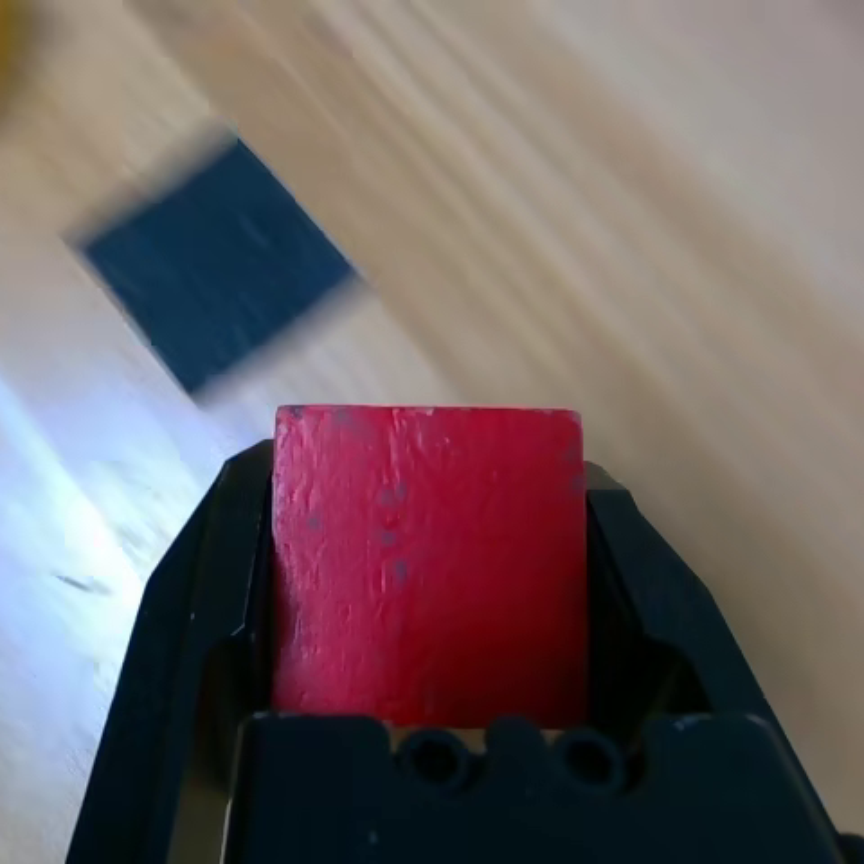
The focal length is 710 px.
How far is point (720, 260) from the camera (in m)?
0.163
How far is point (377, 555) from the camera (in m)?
0.100
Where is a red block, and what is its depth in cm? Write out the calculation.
Position in the image: (429, 560)
Edge pixels: (276, 567), (585, 567)
Span in pixels = 585 − 276 = 309 px
Actual span ≈ 4.4 cm
Depth = focal length × actual span / span in pixels = 710 × 4.4 / 309 = 10.1 cm
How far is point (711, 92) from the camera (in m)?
0.174
